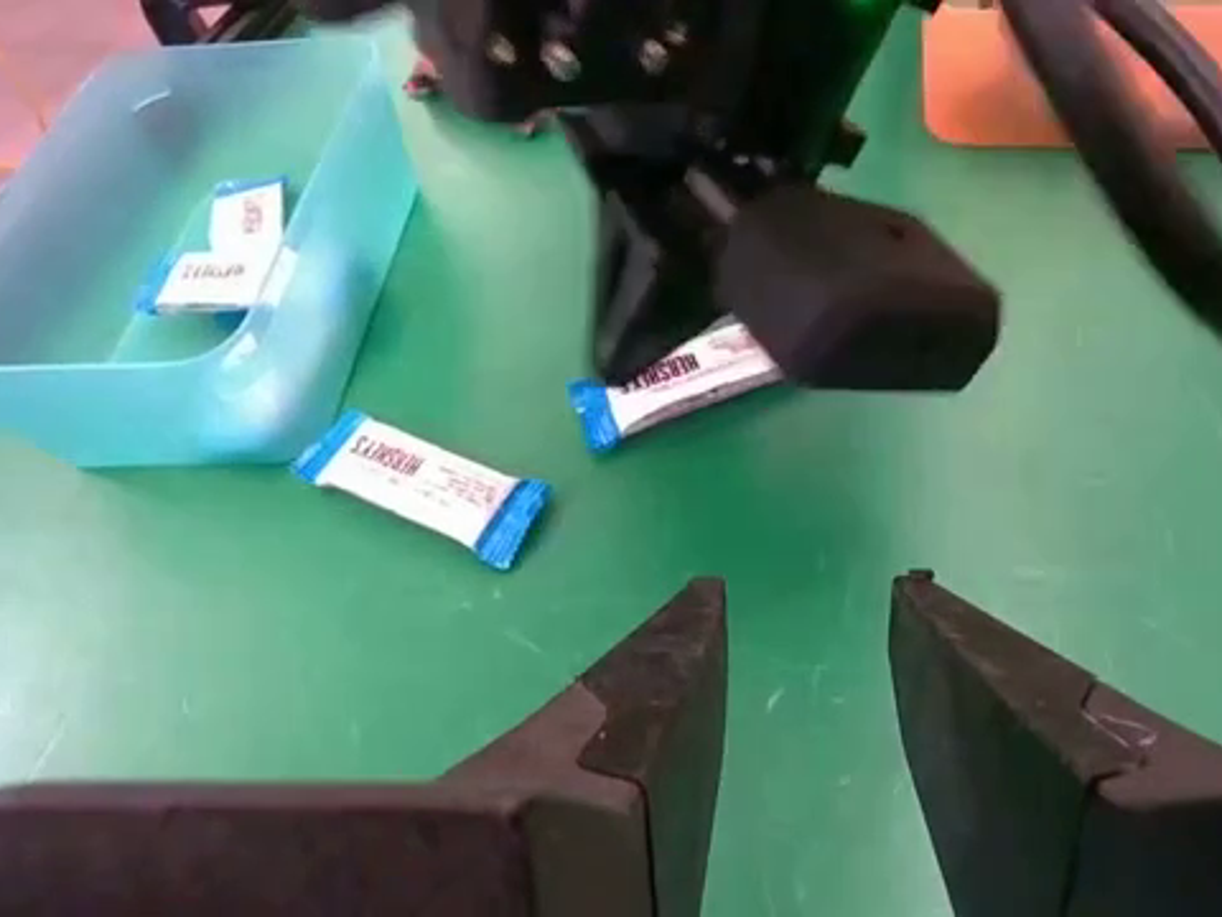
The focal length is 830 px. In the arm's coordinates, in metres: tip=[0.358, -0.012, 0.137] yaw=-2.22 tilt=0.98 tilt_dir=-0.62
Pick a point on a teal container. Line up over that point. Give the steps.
Teal container: at (126, 385)
Spot straight below the gripper: (804, 841)
Gap right in the picture ≈ -0.211 m
Gap up in the picture ≈ 0.127 m
Picture right, in the arm's axes = (cos(yaw), sin(yaw)) = (cos(-2.22), sin(-2.22)) = (-0.605, -0.797)
Picture up, in the arm's axes = (-sin(yaw), cos(yaw)) = (0.797, -0.605)
Move = gap right * picture right + gap up * picture up = -0.211 * (-0.605, -0.797) + 0.127 * (0.797, -0.605) = (0.229, 0.091) m
Goal = tip + move = (0.358, -0.012) + (0.229, 0.091) = (0.587, 0.079) m
Distance to move = sqrt(0.229^2 + 0.091^2) = 0.246 m
Already lined up (within 0.02 m)? 0.246 >= 0.02, so no
